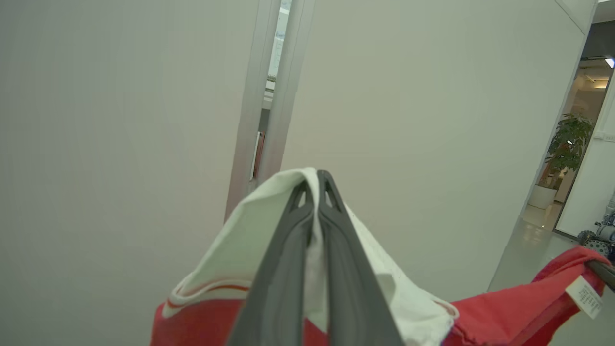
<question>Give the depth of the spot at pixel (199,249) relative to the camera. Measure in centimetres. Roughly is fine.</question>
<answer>Roughly 41 centimetres.</answer>
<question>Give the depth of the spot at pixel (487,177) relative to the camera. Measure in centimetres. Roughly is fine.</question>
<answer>Roughly 66 centimetres.</answer>
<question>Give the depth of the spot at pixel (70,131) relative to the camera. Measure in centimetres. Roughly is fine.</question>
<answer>Roughly 31 centimetres.</answer>
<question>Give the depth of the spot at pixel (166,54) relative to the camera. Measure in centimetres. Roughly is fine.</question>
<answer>Roughly 33 centimetres.</answer>
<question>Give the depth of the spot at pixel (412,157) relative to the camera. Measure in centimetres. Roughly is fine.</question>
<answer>Roughly 54 centimetres.</answer>
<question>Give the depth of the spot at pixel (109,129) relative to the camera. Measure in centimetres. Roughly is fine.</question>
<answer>Roughly 32 centimetres.</answer>
